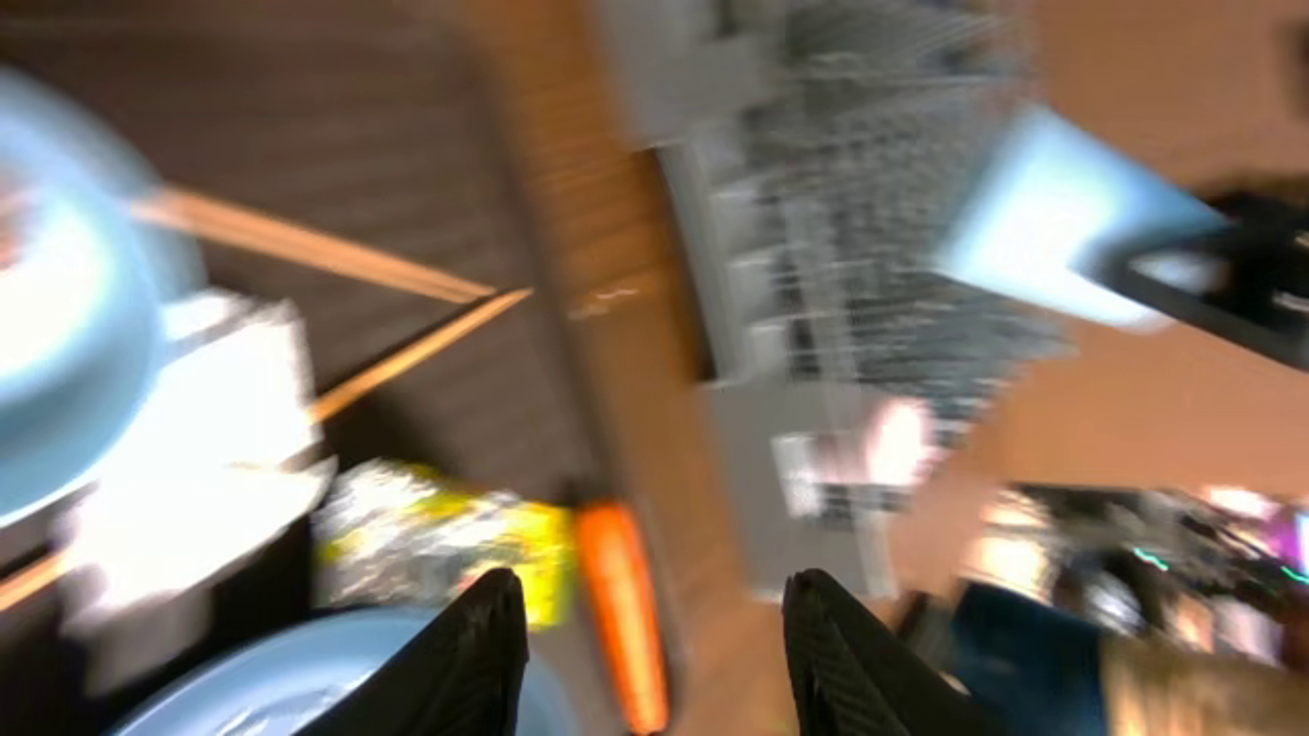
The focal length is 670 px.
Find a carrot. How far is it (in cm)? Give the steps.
Pixel: (616, 571)
Edges: (598, 626), (656, 611)
Apparent span = √((656 − 598)² + (626 − 611)²) = 60 px
Physical span ≈ 3.2 cm
Depth = focal length × physical span ÷ apparent span = 670 × 3.2 ÷ 60 = 35.7 cm
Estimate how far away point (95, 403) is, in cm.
19.6
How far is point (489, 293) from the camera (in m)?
0.321
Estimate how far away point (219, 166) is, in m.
0.243
